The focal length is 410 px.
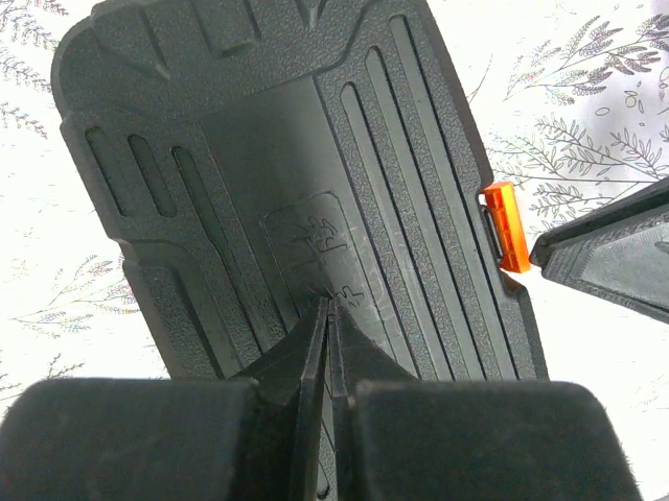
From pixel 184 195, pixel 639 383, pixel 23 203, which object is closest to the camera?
pixel 184 195

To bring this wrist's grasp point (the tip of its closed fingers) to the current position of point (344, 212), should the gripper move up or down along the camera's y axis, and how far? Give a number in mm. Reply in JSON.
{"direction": "up", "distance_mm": 34}

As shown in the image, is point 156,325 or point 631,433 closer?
point 156,325

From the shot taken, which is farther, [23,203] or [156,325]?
[23,203]

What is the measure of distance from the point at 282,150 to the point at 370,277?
0.178 ft

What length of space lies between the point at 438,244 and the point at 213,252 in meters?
0.081

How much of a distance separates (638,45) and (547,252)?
14.6 centimetres

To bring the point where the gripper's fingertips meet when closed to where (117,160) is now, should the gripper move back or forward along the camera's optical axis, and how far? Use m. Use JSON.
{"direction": "back", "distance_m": 0.018}

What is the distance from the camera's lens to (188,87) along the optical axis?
13.2 cm

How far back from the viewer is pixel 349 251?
0.146 m

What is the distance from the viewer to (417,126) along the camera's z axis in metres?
0.143

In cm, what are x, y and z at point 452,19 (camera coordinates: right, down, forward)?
(5.7, -11.9, 20.1)

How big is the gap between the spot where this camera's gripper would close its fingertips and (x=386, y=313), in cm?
2.2

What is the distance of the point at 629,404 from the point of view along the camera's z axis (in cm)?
24.0

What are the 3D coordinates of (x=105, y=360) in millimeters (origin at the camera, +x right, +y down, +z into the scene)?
(-121, 54, 209)

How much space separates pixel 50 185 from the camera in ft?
0.642

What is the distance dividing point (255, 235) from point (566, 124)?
0.582 ft

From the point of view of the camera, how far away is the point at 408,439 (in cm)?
3.1

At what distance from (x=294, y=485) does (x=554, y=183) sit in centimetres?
21.1

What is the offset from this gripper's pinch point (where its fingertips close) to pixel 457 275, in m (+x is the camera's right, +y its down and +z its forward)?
(0.049, -0.012, 0.003)

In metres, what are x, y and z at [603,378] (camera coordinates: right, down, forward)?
(0.157, 0.072, 0.236)

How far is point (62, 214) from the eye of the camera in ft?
0.650

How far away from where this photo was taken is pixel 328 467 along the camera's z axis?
6.19 inches

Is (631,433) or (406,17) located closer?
(406,17)

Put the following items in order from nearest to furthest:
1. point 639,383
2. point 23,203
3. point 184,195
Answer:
point 184,195 → point 23,203 → point 639,383

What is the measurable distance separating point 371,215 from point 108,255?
0.141m

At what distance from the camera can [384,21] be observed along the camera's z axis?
5.39 inches
